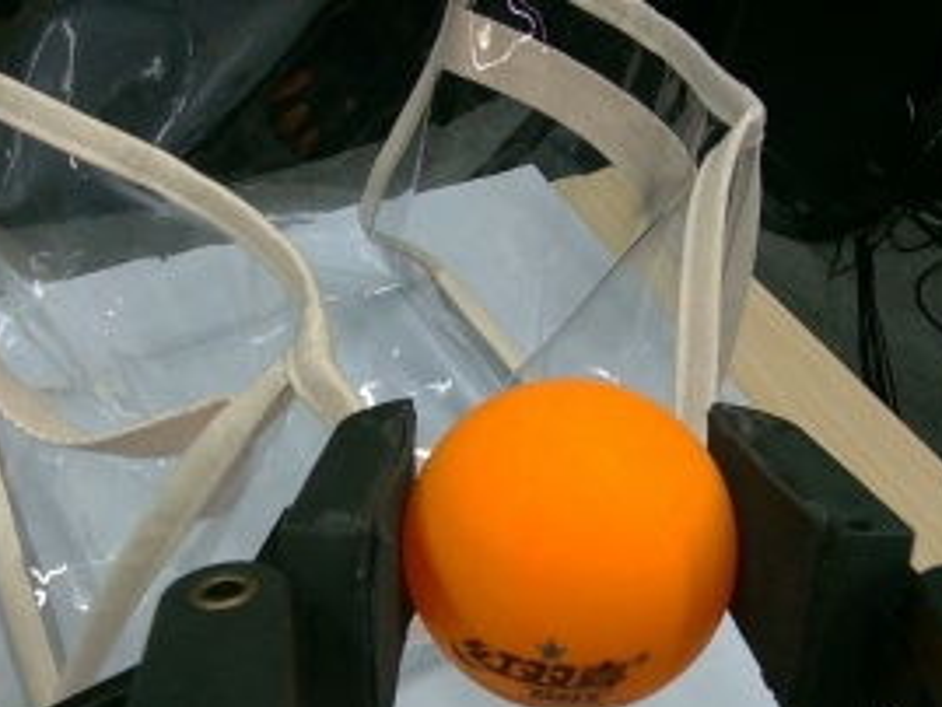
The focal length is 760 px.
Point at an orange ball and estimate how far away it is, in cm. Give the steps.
Location: (565, 537)
Edges: (407, 546), (733, 546)
Apparent size = 733 - 407 = 326 px
Physical size ≈ 3.7 cm
Depth = focal length * physical size / apparent size = 760 * 3.7 / 326 = 8.6 cm
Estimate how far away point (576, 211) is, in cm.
49.9
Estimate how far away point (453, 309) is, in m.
0.423
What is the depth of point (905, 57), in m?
1.340
